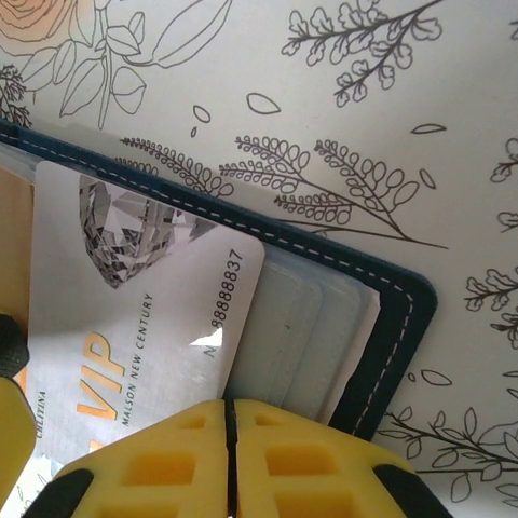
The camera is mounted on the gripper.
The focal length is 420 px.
1. Estimate the sideways and vertical offset of the white-grey VIP card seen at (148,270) from the gripper's line of sight.
A: left 0.7in and up 1.3in B: left 0.7in and down 1.3in
A
